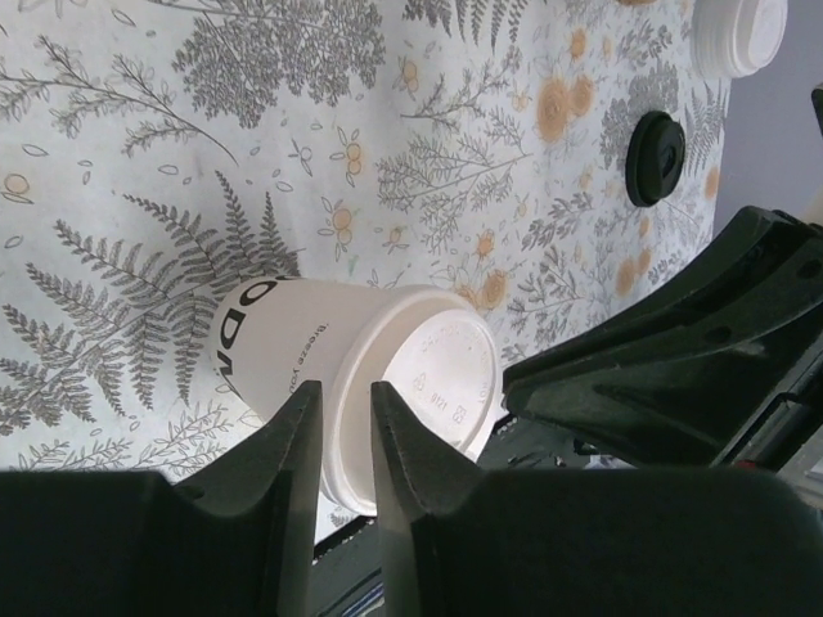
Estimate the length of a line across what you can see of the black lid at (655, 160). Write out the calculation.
Real span ≈ 8.4 cm
Edges: (655, 112), (655, 203)
Span in pixels = 203 - 112 = 91 px
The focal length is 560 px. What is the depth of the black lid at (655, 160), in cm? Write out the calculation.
Distance = focal length * real span / span in pixels = 560 * 8.4 / 91 = 51.7 cm
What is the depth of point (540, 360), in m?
0.232
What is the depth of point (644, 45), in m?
0.482
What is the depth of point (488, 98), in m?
0.363
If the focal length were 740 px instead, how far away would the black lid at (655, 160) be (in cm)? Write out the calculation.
Distance = focal length * real span / span in pixels = 740 * 8.4 / 91 = 68.3 cm
